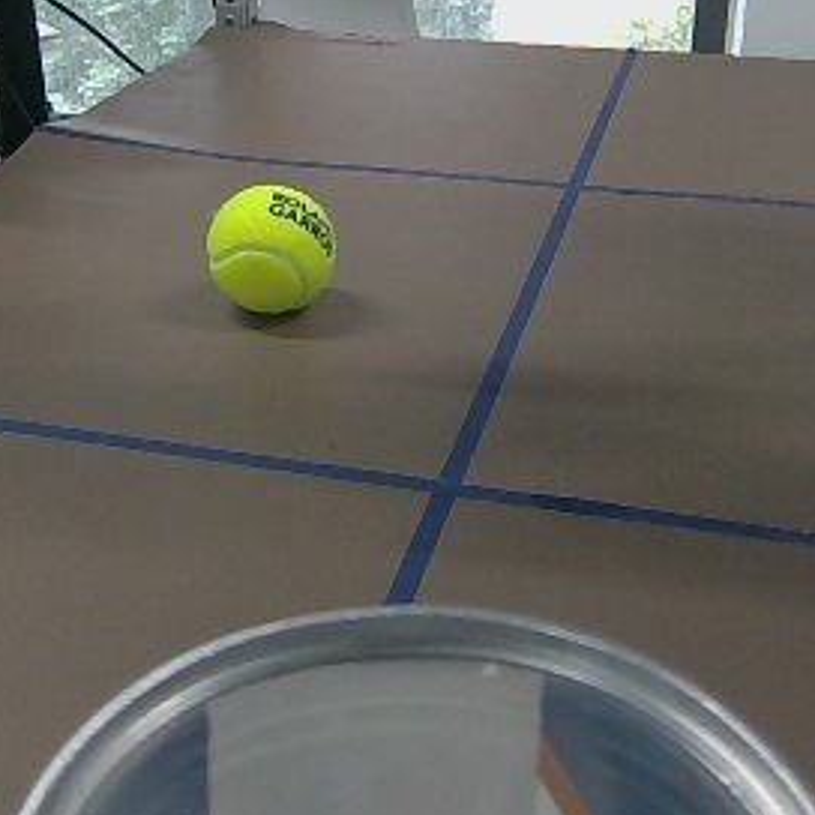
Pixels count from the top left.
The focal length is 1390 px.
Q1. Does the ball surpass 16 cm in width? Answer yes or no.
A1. No

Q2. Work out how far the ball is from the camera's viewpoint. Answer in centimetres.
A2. 71.4

